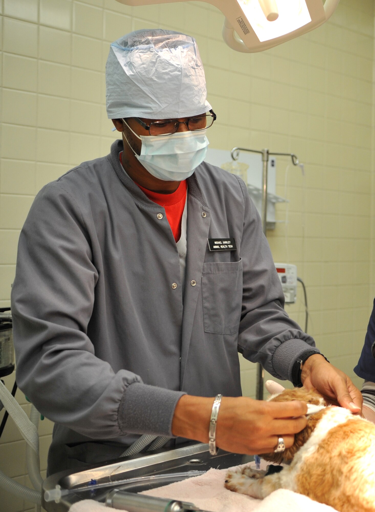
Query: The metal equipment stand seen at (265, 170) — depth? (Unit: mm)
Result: 2746
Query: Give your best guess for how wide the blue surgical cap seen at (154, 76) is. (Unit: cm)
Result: 20.0
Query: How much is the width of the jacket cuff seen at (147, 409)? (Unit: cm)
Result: 8.2
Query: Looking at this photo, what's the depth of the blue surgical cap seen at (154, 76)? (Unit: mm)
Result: 1446
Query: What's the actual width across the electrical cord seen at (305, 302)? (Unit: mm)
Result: 9
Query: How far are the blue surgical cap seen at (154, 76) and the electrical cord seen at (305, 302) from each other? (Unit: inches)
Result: 71.3
